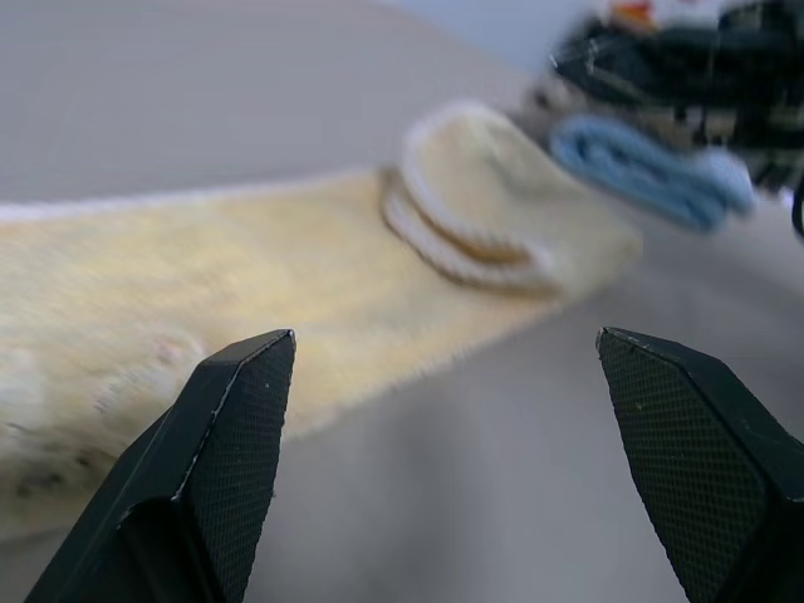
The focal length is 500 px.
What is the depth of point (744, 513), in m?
0.06
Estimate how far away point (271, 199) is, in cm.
23.2
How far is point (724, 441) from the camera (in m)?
0.07
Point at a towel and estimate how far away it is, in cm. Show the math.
Position in the image: (694, 189)
Opposite edges: (557, 126), (752, 208)
Size in the image = √((752 − 557)² + (208 − 126)²) = 212 px
Actual size ≈ 16.4 cm
Distance = focal length × actual size ÷ size in the image = 500 × 16.4 ÷ 212 = 38.7 cm
